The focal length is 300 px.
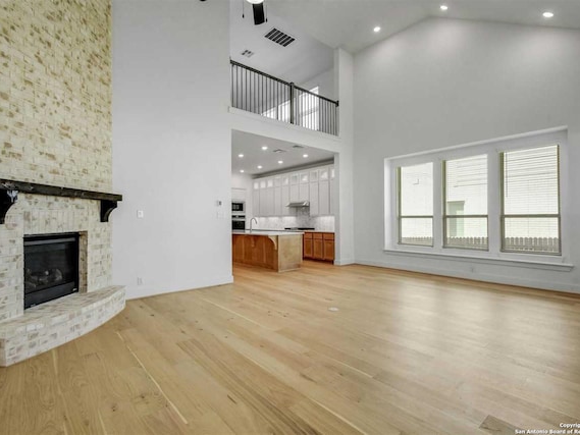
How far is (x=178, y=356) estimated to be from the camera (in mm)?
2433

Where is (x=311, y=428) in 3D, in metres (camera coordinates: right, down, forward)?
(0.11, 1.12, 1.60)

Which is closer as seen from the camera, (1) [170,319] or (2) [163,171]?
(1) [170,319]

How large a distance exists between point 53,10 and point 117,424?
155 inches

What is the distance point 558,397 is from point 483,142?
4.77 m

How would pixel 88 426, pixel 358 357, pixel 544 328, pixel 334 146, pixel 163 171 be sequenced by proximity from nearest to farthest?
1. pixel 88 426
2. pixel 358 357
3. pixel 544 328
4. pixel 163 171
5. pixel 334 146

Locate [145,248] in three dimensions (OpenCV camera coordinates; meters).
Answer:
(-2.10, 0.44, 4.25)

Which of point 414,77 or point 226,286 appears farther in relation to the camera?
point 414,77

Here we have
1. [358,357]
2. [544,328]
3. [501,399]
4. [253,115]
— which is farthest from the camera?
[253,115]

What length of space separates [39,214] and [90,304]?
1021 millimetres

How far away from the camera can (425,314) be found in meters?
3.62

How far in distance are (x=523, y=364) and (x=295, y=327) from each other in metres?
1.88

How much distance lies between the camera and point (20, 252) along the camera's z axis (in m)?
2.63

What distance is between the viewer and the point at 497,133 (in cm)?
537

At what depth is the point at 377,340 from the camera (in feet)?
9.21

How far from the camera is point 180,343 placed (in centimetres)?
268

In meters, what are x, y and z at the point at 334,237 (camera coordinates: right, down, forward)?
(1.13, 0.52, 7.75)

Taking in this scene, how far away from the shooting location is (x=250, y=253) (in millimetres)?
7523

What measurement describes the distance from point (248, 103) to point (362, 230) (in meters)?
6.48

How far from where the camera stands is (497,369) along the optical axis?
7.55ft

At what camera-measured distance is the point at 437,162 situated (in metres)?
6.34

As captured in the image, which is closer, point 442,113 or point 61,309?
point 61,309

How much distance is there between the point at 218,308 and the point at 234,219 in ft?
22.7
